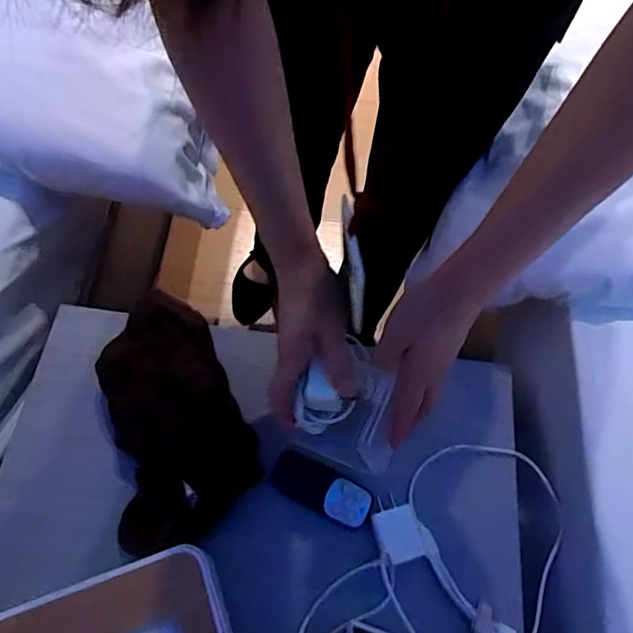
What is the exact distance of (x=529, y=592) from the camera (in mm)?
474

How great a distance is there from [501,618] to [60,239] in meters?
0.628

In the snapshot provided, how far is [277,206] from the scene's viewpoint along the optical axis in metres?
0.387

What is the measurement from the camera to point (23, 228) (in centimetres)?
52.3

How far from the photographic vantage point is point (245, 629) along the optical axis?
431 millimetres

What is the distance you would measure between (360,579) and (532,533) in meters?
0.173

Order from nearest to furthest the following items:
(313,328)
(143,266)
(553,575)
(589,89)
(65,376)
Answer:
(589,89) → (313,328) → (553,575) → (65,376) → (143,266)

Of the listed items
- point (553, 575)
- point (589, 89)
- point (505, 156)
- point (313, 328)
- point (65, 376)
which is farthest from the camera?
point (505, 156)

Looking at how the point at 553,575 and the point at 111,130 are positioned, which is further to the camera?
the point at 111,130

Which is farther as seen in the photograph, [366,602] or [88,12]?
[88,12]

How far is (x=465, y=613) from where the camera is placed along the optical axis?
455 mm

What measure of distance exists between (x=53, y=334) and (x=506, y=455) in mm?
492

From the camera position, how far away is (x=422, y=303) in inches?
15.58

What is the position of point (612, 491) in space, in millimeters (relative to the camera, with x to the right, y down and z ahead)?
(265, 157, 461)

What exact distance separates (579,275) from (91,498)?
1.697 ft

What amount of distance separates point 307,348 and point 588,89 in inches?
10.33

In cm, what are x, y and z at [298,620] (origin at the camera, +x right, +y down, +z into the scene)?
(-1.6, 26.2, 44.4)

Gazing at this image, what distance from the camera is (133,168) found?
0.555 meters

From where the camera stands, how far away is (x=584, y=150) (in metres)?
0.325

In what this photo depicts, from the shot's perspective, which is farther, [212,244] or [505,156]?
[212,244]

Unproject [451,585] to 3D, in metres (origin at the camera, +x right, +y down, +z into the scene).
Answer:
(0.123, 0.245, 0.467)

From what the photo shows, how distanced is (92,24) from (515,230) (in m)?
0.481

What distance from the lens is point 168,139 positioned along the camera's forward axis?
0.558 metres
